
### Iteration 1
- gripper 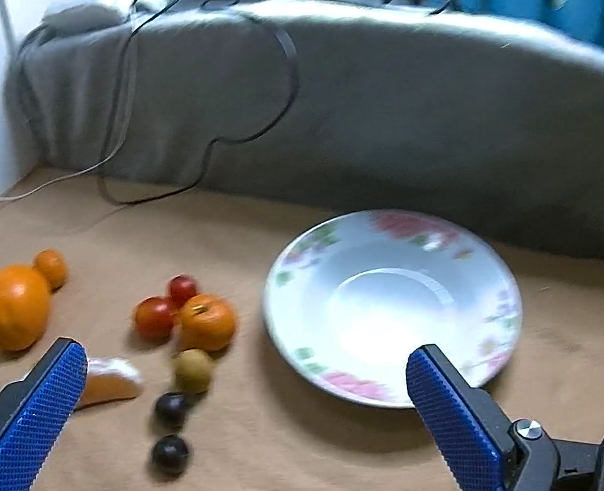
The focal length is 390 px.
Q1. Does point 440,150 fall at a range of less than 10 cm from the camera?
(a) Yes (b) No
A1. (b)


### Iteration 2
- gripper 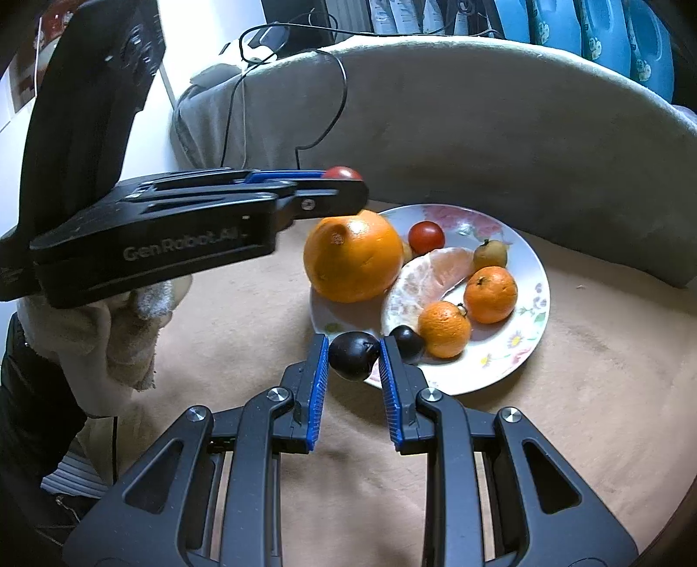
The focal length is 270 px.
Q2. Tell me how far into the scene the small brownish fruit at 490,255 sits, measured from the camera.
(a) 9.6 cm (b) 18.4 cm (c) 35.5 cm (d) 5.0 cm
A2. (b)

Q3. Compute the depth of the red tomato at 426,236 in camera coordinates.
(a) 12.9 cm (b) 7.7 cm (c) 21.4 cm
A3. (c)

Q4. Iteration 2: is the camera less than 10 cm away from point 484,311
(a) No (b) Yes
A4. (a)

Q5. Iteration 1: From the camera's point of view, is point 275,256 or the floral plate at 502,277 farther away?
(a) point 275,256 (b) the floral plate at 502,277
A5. (a)

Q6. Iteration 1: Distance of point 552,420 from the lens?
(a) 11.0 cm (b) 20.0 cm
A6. (b)

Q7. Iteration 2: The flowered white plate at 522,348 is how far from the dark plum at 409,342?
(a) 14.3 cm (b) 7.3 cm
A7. (b)

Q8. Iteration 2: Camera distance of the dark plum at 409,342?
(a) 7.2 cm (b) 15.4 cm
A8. (b)

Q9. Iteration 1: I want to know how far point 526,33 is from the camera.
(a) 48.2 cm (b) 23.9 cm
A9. (b)

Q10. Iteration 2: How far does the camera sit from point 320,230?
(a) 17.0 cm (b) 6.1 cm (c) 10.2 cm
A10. (a)

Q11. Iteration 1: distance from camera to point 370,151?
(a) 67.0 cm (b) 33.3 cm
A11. (b)

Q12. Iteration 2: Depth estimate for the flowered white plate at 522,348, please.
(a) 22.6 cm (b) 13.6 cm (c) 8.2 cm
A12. (b)

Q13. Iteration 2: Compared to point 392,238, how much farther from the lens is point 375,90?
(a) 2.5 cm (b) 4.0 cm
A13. (b)

